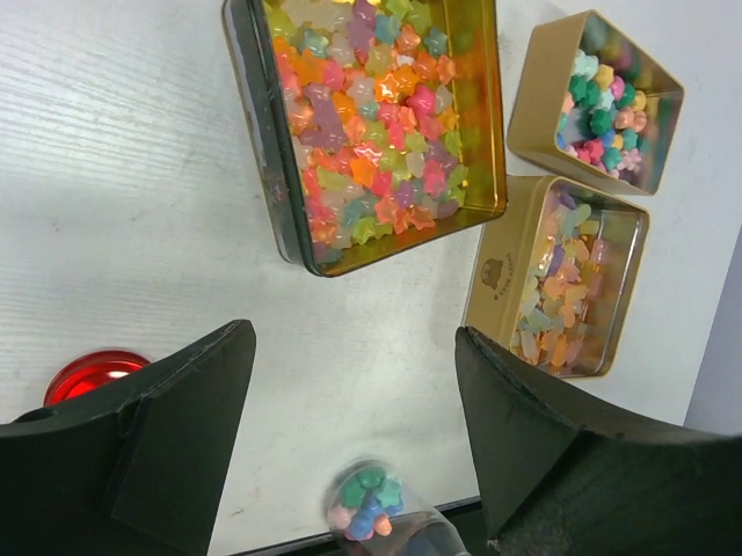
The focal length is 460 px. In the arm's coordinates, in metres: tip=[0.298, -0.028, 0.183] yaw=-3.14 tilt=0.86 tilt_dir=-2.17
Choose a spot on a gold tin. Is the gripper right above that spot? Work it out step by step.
Gold tin: pixel (558, 39)
Going straight down, the gripper lands at: (217, 261)
Offset right in the image ≈ 0.279 m
Offset up in the image ≈ 0.169 m
Image right, in the arm's axes = (cos(yaw), sin(yaw)) = (cos(-3.14), sin(-3.14)) = (-1.000, -0.002)
Image up, in the arm's axes = (-sin(yaw), cos(yaw)) = (0.002, -1.000)
Move = offset right * image right + offset up * image up = 0.279 * (-1.000, -0.002) + 0.169 * (0.002, -1.000) = (-0.279, -0.170) m
New position = tip + move = (0.298, -0.028) + (-0.279, -0.170) = (0.019, -0.198) m
Distance to move = sqrt((-0.279)^2 + (-0.170)^2) = 0.327 m
Lined up (within 0.02 m)? 0.327 >= 0.02, so no
